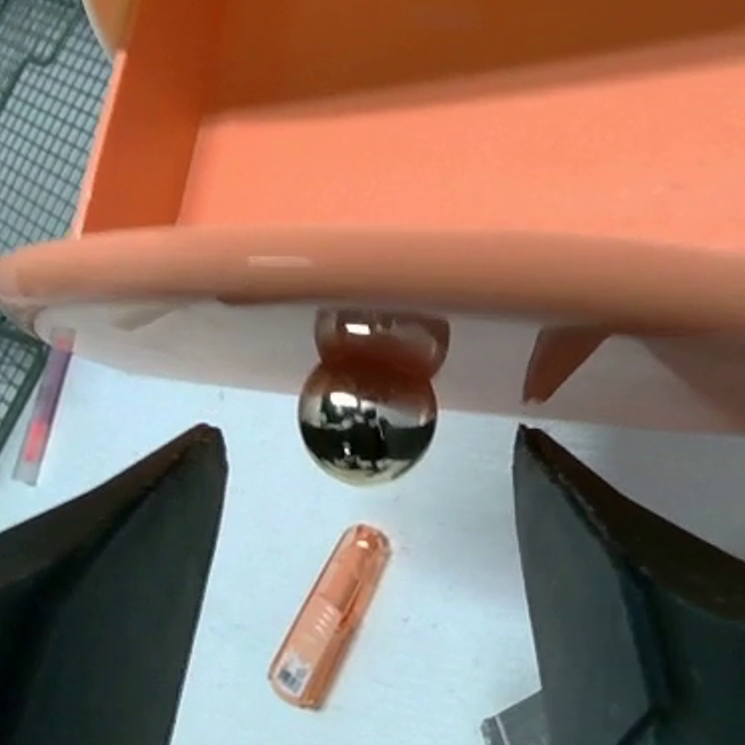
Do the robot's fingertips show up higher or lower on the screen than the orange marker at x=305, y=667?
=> higher
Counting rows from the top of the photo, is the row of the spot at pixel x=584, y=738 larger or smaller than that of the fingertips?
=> larger
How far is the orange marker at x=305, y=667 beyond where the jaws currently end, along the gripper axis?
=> about 1.2 inches
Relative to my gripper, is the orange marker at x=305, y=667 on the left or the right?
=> left
